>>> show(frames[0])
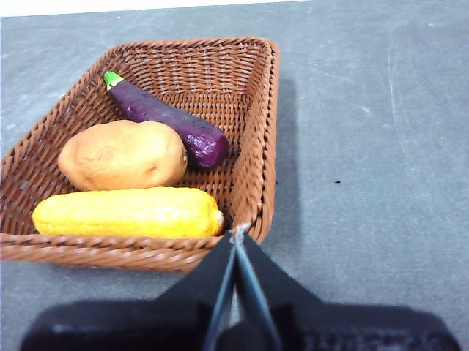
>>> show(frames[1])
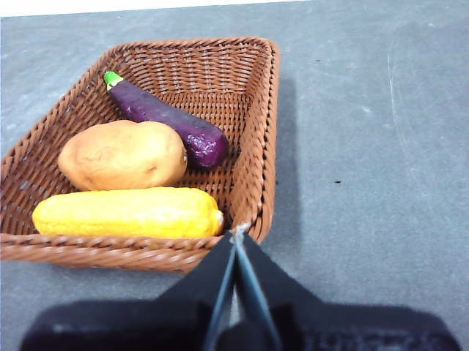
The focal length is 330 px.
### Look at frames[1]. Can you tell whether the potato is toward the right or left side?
Left.

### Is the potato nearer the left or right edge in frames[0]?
Left.

